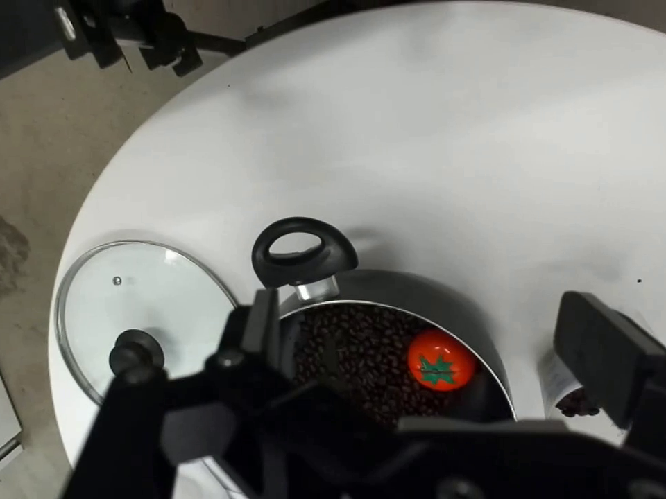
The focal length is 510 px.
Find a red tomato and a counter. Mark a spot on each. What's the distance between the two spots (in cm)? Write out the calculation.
Red tomato: pixel (441, 360), depth ≈ 45.9 cm
Counter: pixel (465, 118), depth ≈ 43.1 cm
Difference across the image ≈ 21.3 cm
Depth difference = 45.9 − 43.1 = 2.8 cm
Straight-line distance = √(difference across the image² + depth difference²) = √(21.3² + 2.8²) = 21.5 cm
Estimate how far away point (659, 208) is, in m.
0.416
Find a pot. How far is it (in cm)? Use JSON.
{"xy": [438, 305], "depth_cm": 42.5}
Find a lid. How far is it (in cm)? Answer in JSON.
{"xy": [150, 297], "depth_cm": 58.3}
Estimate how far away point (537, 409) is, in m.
0.504
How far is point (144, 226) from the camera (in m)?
0.555
